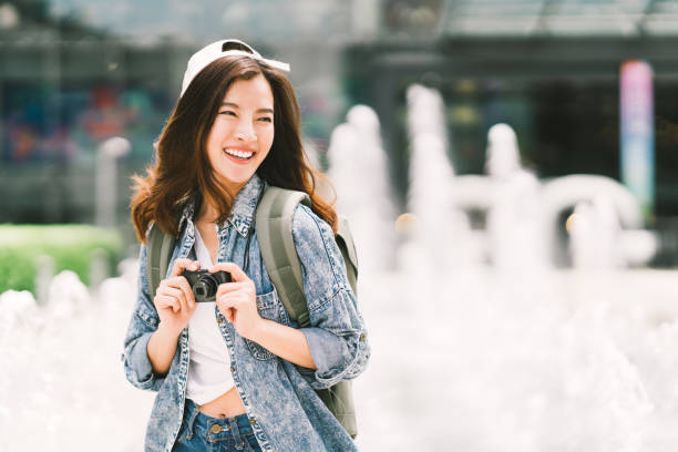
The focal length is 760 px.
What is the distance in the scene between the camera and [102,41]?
1798 centimetres

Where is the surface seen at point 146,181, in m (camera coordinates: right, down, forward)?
(-0.43, -0.10, 1.69)

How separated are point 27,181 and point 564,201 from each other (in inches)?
486

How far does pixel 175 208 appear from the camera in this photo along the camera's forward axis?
158cm

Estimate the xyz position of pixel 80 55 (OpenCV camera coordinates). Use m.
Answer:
(-6.16, -4.05, 18.12)

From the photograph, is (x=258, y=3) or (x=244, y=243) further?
(x=258, y=3)

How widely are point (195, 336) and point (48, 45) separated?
18.4m

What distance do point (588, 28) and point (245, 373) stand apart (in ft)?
56.2

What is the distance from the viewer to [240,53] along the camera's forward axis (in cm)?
148

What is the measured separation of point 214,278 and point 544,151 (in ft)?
56.9

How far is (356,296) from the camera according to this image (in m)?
1.52

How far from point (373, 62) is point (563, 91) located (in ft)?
14.9

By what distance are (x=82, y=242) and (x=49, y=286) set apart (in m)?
5.44

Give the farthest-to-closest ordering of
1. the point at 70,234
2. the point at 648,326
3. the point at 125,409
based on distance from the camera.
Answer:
the point at 70,234
the point at 648,326
the point at 125,409

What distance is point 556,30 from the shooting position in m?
16.7

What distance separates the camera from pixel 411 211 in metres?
17.3

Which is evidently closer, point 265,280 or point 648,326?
point 265,280

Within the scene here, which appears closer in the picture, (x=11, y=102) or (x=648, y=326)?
(x=648, y=326)

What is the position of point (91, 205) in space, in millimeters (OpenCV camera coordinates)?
(-5842, -484, 17969)

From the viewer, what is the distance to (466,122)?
17891 mm

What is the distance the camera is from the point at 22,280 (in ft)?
10.5

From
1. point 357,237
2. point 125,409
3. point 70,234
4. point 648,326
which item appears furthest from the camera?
point 357,237

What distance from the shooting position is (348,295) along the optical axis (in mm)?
1421
